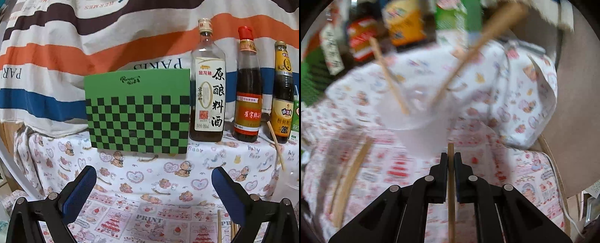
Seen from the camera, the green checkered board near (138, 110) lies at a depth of 207 mm.
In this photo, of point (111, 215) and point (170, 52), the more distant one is point (170, 52).
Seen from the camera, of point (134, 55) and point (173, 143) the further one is point (134, 55).
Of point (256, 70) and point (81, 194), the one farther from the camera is point (256, 70).
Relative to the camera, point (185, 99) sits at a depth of 191 mm.
